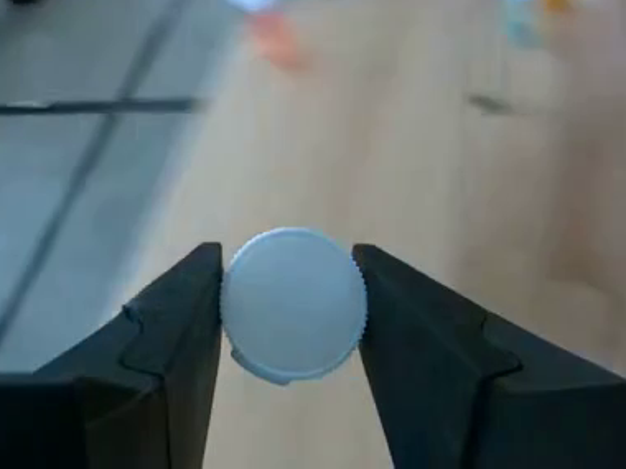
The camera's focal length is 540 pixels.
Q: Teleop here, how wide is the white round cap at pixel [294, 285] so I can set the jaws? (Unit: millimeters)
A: 24 millimeters
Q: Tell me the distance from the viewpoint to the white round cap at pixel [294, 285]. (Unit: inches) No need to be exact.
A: 4 inches
